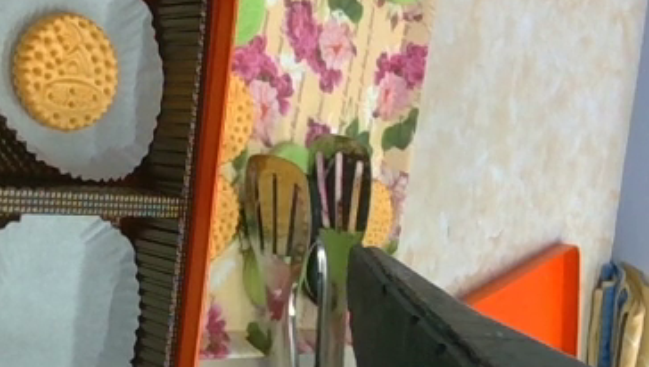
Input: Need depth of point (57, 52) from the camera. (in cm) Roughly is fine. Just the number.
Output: 30
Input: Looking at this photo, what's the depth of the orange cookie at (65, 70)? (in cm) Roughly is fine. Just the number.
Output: 30
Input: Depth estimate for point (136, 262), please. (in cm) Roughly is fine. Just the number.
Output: 34
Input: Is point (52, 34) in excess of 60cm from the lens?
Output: no
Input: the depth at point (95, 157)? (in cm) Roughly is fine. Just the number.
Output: 32
